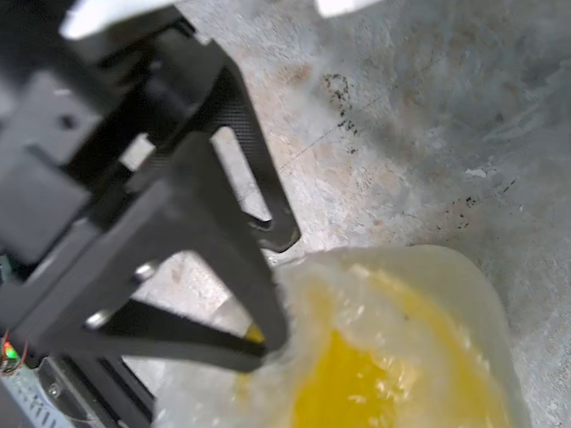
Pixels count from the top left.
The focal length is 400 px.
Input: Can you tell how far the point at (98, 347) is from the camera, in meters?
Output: 0.109 meters
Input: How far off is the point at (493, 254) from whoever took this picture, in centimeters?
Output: 25.6 centimeters
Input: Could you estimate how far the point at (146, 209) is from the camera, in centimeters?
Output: 8.9 centimeters
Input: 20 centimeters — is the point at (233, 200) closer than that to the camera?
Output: yes
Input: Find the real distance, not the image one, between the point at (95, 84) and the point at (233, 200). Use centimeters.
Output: 4.1 centimeters
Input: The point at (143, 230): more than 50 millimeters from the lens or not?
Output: yes
